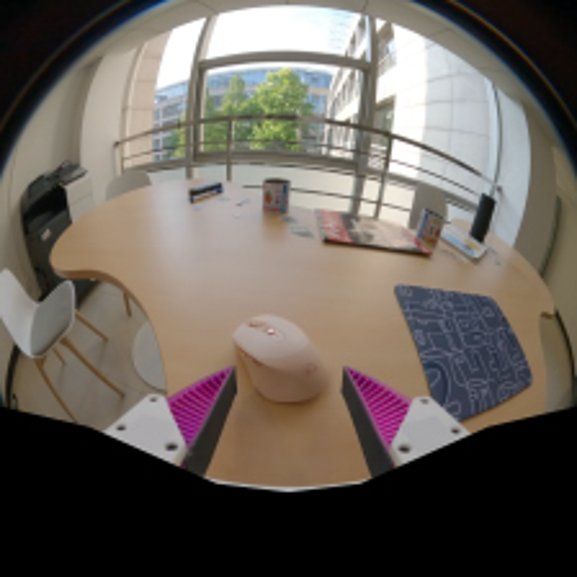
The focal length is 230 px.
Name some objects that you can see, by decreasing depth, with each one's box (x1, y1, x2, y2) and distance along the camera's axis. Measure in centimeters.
- white chair: [407, 183, 446, 229]; 129.2 cm
- white chair: [106, 170, 152, 317]; 110.0 cm
- mug: [263, 178, 291, 214]; 53.6 cm
- mug: [417, 209, 443, 247]; 50.8 cm
- beige computer mouse: [232, 314, 330, 402]; 19.3 cm

